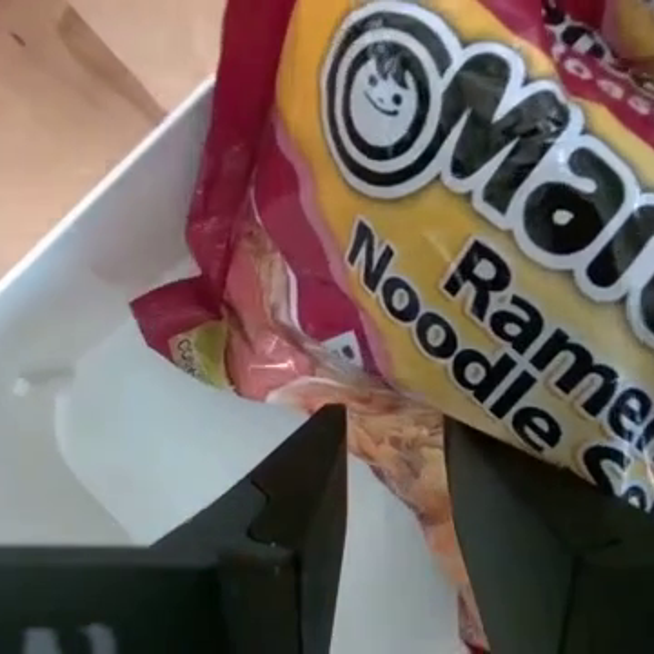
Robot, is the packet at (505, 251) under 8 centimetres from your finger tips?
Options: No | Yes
Yes
